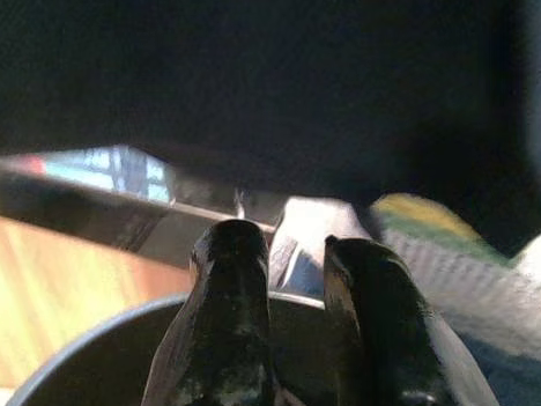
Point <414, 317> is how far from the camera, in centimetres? Somewhere near 6.8 centimetres.
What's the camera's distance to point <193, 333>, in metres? Depth: 0.064 metres.
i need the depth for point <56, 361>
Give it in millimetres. It's roughly 265 millimetres from the lens.
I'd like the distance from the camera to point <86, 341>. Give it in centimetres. About 27.5 centimetres.
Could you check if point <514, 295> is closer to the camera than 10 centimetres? No
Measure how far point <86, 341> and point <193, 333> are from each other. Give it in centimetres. Best guess: 24.3 centimetres.
